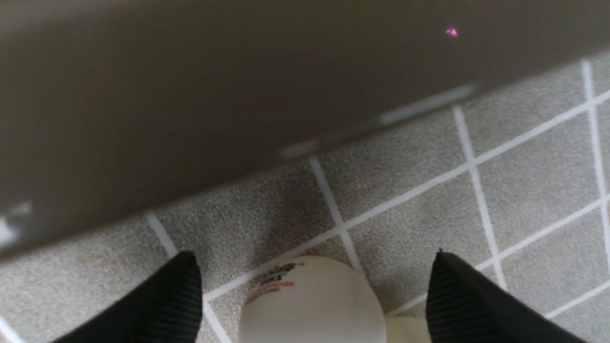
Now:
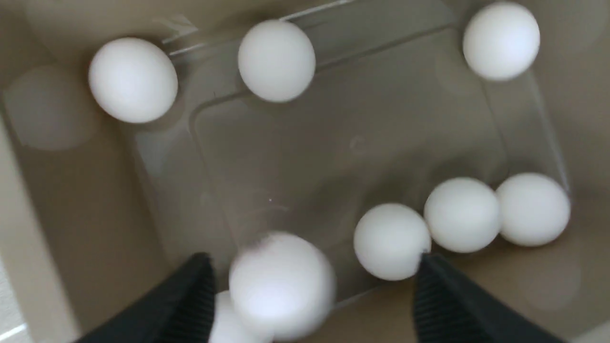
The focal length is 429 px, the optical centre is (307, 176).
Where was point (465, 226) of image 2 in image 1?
out of view
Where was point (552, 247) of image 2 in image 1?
out of view
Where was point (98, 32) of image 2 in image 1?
out of view
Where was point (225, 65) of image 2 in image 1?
out of view
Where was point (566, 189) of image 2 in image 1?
out of view
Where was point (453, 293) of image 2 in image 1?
on the gripper
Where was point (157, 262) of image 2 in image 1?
out of view
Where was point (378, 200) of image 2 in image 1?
out of view
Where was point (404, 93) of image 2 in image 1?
out of view
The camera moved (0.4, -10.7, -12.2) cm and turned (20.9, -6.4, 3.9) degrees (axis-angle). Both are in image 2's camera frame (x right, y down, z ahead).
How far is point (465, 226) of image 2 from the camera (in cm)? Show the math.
Match in image 1: out of view, so can't triangulate
Depth ≈ 22.9 cm
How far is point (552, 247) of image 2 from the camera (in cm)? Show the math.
Match in image 1: out of view, so can't triangulate
Depth ≈ 23.9 cm
